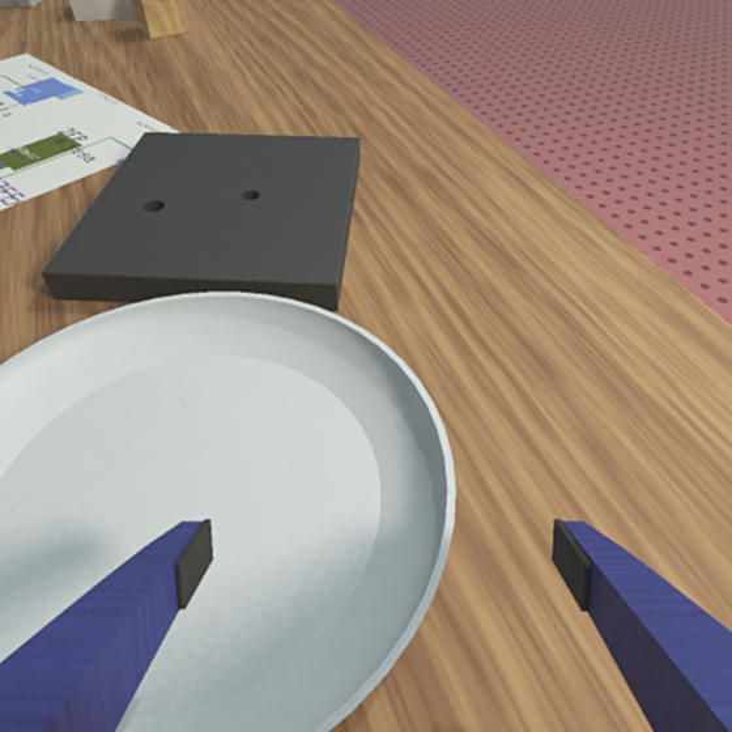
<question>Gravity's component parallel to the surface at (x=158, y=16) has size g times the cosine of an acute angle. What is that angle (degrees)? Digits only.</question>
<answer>0</answer>
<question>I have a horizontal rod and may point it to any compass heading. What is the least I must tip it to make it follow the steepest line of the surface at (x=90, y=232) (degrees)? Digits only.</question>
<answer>0</answer>
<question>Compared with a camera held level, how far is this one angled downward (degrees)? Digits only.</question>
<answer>47</answer>
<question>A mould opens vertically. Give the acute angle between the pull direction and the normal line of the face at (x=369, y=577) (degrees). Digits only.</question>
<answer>20</answer>
